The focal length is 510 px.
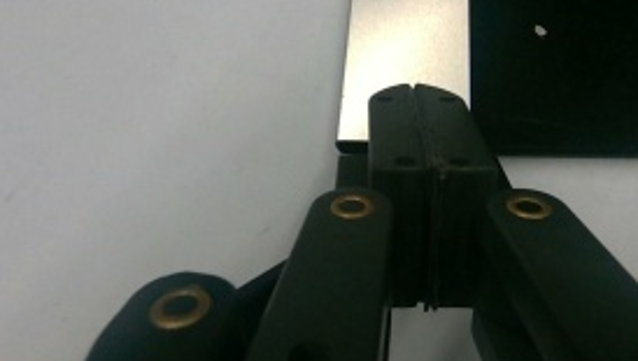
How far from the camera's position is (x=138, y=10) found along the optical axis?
5.62 inches

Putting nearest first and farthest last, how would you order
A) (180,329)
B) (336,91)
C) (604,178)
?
(180,329) < (604,178) < (336,91)

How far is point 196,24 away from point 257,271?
0.228ft

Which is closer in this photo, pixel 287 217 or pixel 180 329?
pixel 180 329

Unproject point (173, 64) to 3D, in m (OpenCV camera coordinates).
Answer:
(-0.037, -0.030, 0.134)

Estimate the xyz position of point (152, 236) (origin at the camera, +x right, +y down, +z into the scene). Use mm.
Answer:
(-36, 12, 117)

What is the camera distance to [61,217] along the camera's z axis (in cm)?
12.3

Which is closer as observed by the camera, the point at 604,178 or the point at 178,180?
the point at 604,178

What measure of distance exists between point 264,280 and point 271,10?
85 mm

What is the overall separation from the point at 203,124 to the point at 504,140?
0.230ft

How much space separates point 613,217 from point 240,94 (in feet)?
0.29

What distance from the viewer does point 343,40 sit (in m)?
0.13

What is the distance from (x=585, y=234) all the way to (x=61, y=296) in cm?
10.5

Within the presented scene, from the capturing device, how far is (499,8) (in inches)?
4.62

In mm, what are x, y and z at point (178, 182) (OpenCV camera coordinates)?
(-32, 0, 121)

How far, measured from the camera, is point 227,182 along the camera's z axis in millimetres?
118

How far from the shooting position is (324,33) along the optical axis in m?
0.13

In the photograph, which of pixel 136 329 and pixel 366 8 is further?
pixel 366 8

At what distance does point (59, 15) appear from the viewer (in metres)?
0.15

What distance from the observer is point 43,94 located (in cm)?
13.8

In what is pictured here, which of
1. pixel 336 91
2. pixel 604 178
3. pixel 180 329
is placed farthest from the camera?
pixel 336 91

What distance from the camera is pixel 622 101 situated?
0.10 m

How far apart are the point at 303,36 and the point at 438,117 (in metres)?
0.05
